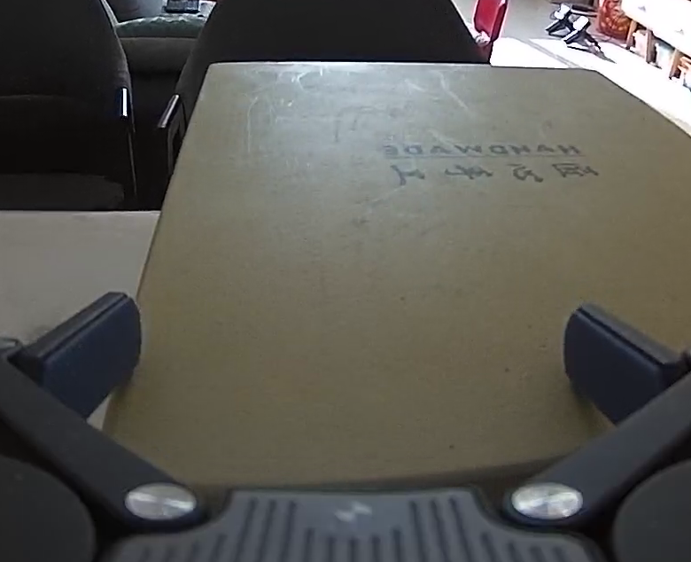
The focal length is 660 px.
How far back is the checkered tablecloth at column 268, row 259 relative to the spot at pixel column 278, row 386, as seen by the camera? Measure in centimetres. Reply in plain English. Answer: I don't see any checkered tablecloth in this image.
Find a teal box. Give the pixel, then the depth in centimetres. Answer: This image doesn't seem to have a teal box in it.
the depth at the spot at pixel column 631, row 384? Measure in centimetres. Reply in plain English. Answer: By my estimate, the spot at pixel column 631, row 384 is 10.9cm from the camera.
